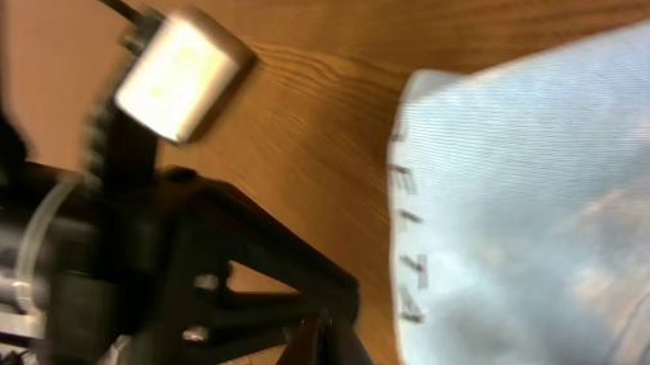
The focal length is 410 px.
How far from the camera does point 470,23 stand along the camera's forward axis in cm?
18.7

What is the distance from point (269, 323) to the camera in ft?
0.537

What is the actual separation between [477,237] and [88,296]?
142mm

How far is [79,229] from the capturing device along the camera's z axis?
120 mm

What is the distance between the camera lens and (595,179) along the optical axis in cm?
13.3

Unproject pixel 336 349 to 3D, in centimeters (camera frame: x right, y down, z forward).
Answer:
(0.2, 3.0, 7.4)

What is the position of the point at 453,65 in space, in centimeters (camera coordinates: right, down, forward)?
(6.1, -5.5, 19.5)

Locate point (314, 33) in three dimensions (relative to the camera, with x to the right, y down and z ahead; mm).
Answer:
(-8, -119, 330)

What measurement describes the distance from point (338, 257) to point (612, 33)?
0.206m

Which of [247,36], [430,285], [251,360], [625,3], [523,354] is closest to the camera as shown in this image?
[625,3]

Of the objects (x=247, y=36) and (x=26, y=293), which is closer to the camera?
(x=26, y=293)

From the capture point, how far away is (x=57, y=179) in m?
0.151

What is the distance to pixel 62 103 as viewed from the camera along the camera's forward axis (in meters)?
0.657

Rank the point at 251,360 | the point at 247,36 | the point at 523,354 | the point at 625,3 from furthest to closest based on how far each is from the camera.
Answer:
1. the point at 247,36
2. the point at 251,360
3. the point at 523,354
4. the point at 625,3

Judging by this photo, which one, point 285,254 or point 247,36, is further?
point 247,36

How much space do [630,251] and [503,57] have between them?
8.7 cm

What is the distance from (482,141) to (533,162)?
0.021 metres

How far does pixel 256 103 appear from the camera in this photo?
0.462m

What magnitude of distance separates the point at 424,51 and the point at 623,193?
0.120m

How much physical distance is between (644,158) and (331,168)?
202mm

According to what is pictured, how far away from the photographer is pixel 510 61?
0.167m

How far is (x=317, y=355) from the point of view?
0.074 m

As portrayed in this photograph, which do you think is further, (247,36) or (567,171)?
(247,36)
